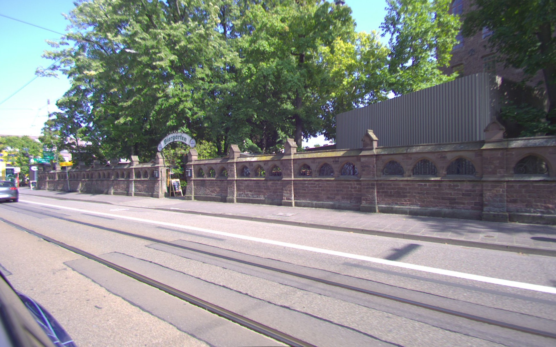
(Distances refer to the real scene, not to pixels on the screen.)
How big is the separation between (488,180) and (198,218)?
9096 mm

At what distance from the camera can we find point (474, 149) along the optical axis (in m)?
8.24

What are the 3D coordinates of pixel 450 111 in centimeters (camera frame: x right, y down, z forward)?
(626, -211, 1023)

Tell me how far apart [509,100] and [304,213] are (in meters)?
8.06

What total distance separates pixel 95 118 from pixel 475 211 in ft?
106

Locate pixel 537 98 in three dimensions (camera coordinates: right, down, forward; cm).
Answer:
(1007, -275, 1105)

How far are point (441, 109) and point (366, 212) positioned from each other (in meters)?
4.73

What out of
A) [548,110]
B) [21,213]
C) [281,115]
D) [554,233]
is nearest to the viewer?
[554,233]

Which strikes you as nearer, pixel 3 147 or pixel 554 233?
pixel 554 233

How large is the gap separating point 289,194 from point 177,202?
23.0ft

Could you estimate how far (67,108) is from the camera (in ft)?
109

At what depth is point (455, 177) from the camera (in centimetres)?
851

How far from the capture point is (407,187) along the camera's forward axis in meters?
9.32

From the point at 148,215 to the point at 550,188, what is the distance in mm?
12467

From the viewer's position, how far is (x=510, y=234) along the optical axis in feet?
21.0

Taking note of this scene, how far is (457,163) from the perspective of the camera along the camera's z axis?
8642 millimetres

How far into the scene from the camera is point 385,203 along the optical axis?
9.78 m

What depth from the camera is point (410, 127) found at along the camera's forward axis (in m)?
11.8

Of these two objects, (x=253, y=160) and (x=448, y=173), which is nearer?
(x=448, y=173)

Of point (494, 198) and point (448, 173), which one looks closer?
point (494, 198)

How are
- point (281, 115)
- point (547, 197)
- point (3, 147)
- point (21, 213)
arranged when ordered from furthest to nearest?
point (3, 147) → point (281, 115) → point (21, 213) → point (547, 197)

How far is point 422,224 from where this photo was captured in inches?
305

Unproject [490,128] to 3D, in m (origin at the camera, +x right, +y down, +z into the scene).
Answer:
(6.00, -1.17, 7.97)
